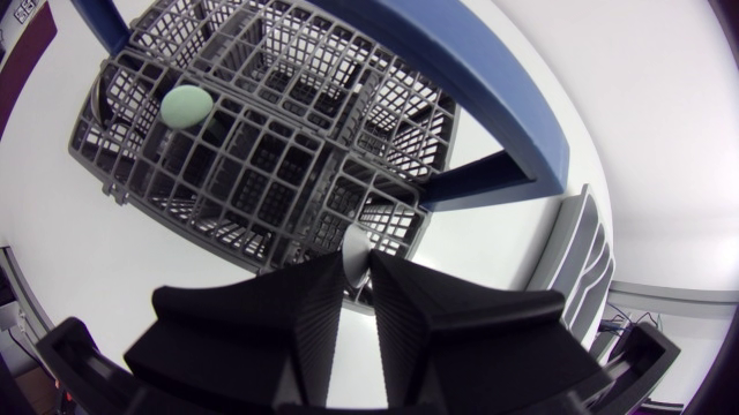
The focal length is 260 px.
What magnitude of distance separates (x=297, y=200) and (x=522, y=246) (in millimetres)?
341

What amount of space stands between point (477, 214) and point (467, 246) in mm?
41

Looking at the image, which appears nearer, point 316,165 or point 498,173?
point 498,173

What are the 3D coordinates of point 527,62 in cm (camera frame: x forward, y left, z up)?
(36.4, -30.7, 22.8)

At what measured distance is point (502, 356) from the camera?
34 millimetres

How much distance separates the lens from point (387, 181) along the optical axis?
5.39 inches

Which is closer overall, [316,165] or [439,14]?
[439,14]

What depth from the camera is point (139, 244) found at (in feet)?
0.615

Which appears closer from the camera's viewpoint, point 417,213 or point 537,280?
point 417,213

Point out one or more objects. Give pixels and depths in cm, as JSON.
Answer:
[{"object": "blue handle", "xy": [463, 80], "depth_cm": 4.1}]

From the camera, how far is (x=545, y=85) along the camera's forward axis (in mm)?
376

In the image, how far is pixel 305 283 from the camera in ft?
0.204

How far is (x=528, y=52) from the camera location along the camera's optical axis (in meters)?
0.371

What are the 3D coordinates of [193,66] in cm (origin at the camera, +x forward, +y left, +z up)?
(11.1, 9.1, 6.7)

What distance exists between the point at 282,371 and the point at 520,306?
0.044 metres

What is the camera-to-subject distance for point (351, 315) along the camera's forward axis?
244mm

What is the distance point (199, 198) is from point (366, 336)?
222 mm

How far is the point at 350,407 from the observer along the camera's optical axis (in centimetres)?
23.2
